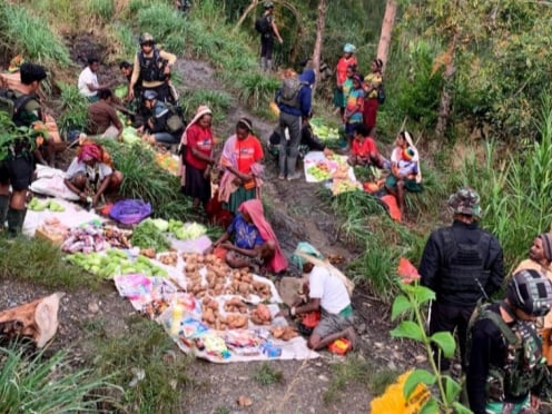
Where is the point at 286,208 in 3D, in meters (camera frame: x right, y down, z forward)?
(0.13, 0.02, 8.80)

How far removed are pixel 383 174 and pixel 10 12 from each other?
19.7 feet

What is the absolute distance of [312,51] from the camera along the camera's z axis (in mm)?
17731

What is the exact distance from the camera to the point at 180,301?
19.2 ft

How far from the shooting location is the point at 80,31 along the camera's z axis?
12.3 meters

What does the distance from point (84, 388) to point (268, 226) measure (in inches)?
134

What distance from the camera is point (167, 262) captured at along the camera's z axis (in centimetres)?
661

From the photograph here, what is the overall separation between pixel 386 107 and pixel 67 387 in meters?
10.2

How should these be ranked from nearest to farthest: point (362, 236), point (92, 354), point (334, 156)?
point (92, 354)
point (362, 236)
point (334, 156)

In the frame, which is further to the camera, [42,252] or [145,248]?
[145,248]

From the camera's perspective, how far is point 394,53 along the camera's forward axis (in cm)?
1654

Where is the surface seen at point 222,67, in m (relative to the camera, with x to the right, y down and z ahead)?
(-0.97, -2.51, 12.92)

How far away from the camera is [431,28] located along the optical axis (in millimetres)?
9500

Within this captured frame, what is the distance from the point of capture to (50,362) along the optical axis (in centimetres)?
387

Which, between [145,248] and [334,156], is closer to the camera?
[145,248]

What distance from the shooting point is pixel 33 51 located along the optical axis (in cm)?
1031

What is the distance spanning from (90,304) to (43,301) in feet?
3.02

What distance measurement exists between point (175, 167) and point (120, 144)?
69 centimetres

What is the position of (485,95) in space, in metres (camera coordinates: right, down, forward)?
(2.69, -1.43, 9.20)

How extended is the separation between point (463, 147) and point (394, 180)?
2266 mm

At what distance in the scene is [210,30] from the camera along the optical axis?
14849 mm

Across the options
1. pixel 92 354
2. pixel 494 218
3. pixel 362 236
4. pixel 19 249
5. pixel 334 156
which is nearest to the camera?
pixel 92 354

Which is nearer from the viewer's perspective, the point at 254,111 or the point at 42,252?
the point at 42,252
